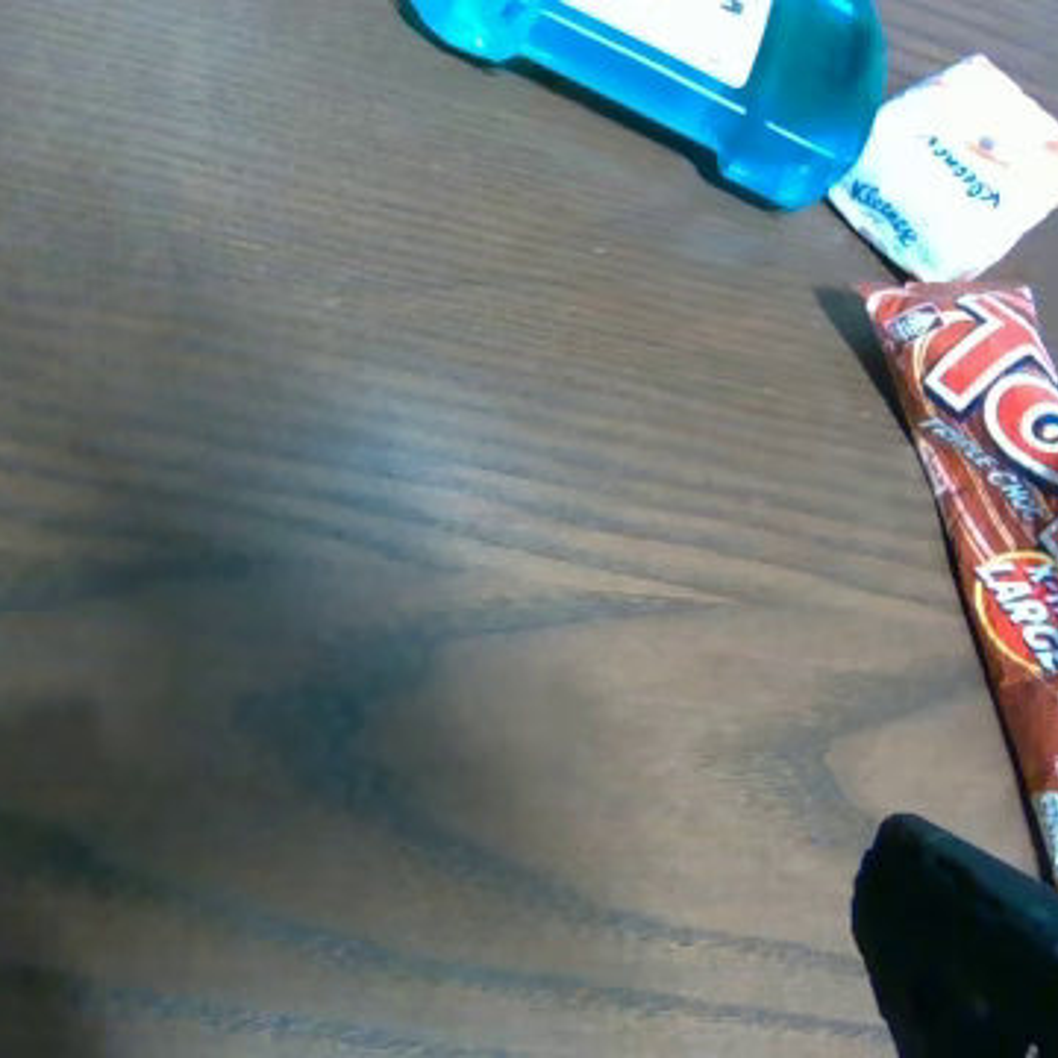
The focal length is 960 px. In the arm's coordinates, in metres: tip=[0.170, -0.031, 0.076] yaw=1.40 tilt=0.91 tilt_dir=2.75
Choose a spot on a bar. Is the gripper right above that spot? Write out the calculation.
Bar: at (1050, 589)
Going straight down, the gripper lands at: (256, 905)
Offset right in the picture ≈ 0.187 m
Offset up in the picture ≈ 0.076 m
Picture right, in the arm's axes = (cos(yaw), sin(yaw)) = (cos(1.40), sin(1.40)) = (0.170, 0.985)
Picture up, in the arm's axes = (-sin(yaw), cos(yaw)) = (-0.985, 0.170)
Move = offset right × picture right + offset up × picture up = 0.187 × (0.170, 0.985) + 0.076 × (-0.985, 0.170) = (-0.043, 0.197) m
Goal = tip + move = (0.170, -0.031) + (-0.043, 0.197) = (0.127, 0.166) m
Distance to move = √((-0.043)² + 0.197²) = 0.202 m
Lined up (within 0.02 m)? 0.202 ≥ 0.02, so no
